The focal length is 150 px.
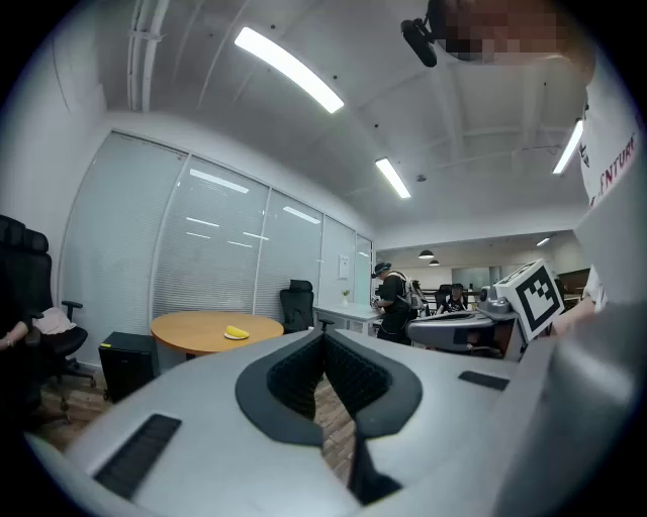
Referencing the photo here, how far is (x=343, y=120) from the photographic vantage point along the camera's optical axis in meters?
1.895

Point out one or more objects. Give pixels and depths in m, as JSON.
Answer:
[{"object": "corn cob", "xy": [236, 332], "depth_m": 0.793}]

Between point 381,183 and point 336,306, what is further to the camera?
point 381,183

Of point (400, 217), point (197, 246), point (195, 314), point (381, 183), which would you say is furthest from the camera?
point (400, 217)

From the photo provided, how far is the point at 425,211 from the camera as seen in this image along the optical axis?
10.938 ft

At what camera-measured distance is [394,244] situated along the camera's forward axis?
12.171ft

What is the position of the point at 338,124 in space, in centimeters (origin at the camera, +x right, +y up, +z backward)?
(23.3, 210.9, -197.0)

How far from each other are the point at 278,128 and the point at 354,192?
79.81 inches

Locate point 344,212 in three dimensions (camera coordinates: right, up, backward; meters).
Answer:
(0.440, 0.948, -3.151)

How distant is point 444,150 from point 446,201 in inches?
56.93

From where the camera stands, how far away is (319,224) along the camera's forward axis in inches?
101.01

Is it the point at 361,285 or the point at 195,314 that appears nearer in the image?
the point at 195,314

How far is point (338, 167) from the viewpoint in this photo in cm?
284.5

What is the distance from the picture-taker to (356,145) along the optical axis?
91.10 inches

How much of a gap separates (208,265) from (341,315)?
5.264 ft

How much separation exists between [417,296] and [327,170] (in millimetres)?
2735

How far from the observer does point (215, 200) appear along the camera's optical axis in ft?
4.637

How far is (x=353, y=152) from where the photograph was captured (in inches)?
96.94
